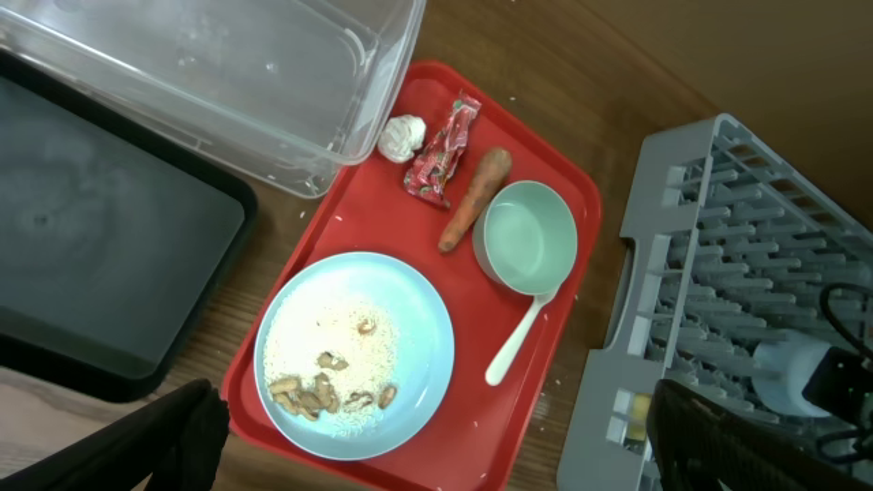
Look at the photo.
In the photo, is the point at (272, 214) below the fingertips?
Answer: No.
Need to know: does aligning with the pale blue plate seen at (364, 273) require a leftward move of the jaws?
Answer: Yes
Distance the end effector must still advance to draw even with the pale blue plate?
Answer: 292 mm or so.
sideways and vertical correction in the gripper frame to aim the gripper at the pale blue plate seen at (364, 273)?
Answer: It's 69 mm to the left and 134 mm down.
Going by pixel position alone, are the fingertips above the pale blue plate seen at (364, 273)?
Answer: No.
